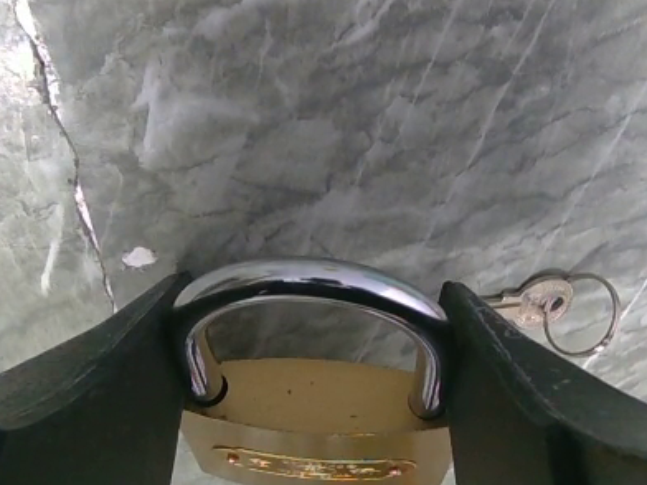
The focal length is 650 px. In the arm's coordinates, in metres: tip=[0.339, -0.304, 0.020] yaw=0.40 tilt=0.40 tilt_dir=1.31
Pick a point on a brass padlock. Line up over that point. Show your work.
Brass padlock: at (304, 429)
Where the gripper would land: (314, 267)
Gap right in the picture ≈ -0.009 m
Gap up in the picture ≈ -0.017 m
Picture right, in the arm's axes = (cos(yaw), sin(yaw)) = (cos(0.40), sin(0.40)) = (0.921, 0.389)
Picture up, in the arm's axes = (-sin(yaw), cos(yaw)) = (-0.389, 0.921)
Move = gap right × picture right + gap up × picture up = -0.009 × (0.921, 0.389) + (-0.017) × (-0.389, 0.921) = (-0.002, -0.019) m
New position = tip + move = (0.339, -0.304) + (-0.002, -0.019) = (0.337, -0.323) m
Length of the move = √((-0.002)² + (-0.019)²) = 0.019 m
Lined up to begin with (within 0.02 m)? 0.019 < 0.02, so yes
